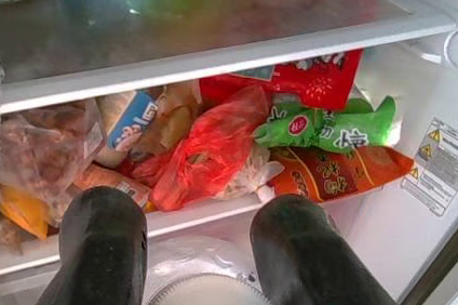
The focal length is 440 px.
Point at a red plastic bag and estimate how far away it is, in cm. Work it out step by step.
Position in the image: (206, 160)
Endpoints: (151, 200), (268, 108)
Size in pixels = √((268 − 151)² + (200 − 108)²) = 149 px
True size ≈ 18.0 cm
Distance = focal length × true size ÷ size in pixels = 440 × 18.0 ÷ 149 = 53.2 cm
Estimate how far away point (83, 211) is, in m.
0.094
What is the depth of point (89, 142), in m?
0.484
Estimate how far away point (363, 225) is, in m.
0.709
